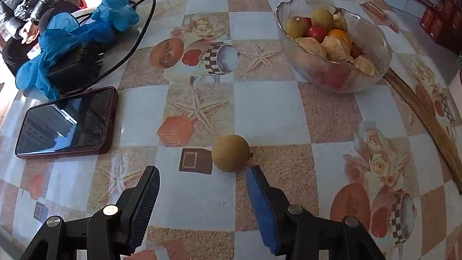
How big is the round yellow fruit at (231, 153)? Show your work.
Actual span ≈ 2.6 cm
Endpoints: (211, 153), (250, 153)
Span in pixels = 250 − 211 = 39 px
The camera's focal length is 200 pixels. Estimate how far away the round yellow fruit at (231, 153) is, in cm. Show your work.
Depth = focal length × actual span ÷ span in pixels = 200 × 2.6 ÷ 39 = 13.3 cm
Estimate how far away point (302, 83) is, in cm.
17.6
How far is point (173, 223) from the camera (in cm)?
13.1
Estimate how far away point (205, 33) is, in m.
0.232
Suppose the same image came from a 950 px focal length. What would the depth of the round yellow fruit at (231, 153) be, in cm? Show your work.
Depth = focal length × actual span ÷ span in pixels = 950 × 2.6 ÷ 39 = 63.3 cm
